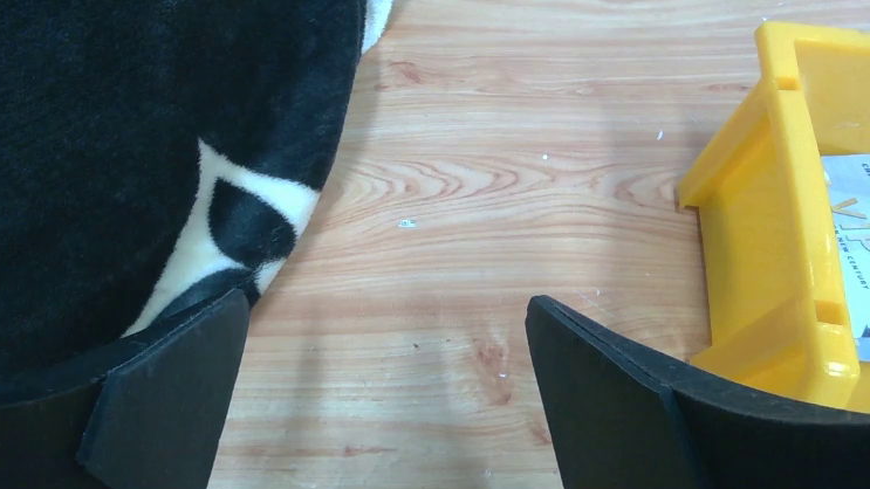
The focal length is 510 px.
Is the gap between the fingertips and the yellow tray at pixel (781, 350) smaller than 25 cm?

Yes

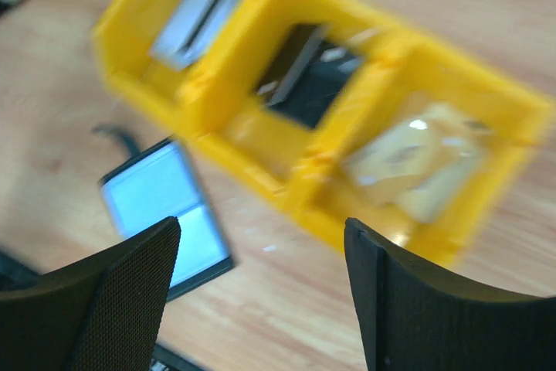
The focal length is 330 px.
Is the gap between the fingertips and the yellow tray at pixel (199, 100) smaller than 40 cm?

Yes

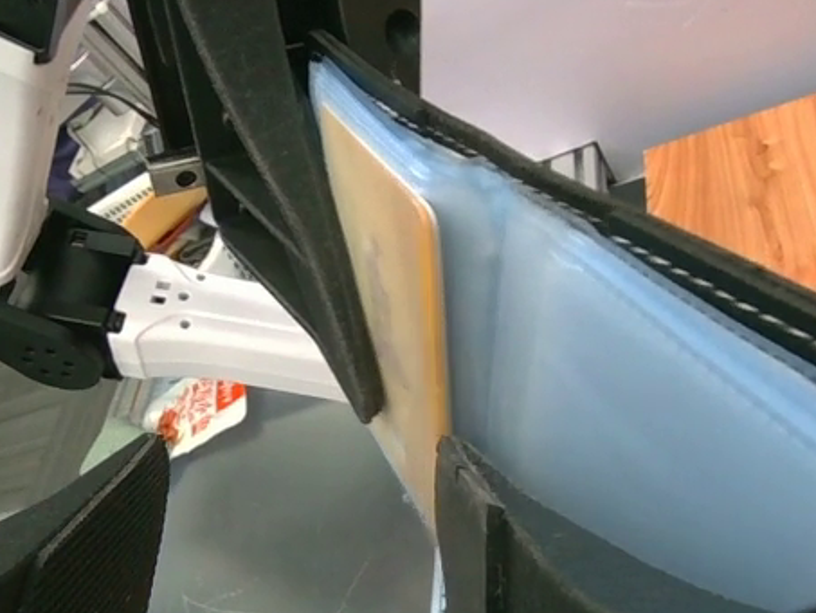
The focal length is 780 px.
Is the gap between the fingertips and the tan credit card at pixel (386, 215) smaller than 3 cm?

No

